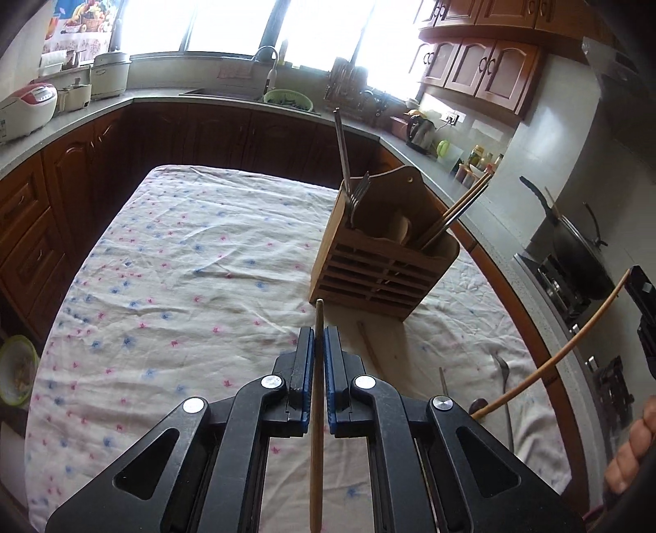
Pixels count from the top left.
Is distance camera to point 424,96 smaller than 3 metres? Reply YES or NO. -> YES.
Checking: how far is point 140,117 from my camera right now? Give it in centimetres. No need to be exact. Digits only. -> 93
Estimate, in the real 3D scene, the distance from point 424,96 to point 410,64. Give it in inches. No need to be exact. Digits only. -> 15
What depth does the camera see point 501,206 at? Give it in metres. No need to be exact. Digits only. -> 0.82
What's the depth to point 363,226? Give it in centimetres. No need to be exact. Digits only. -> 30
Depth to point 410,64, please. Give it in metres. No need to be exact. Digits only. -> 1.34
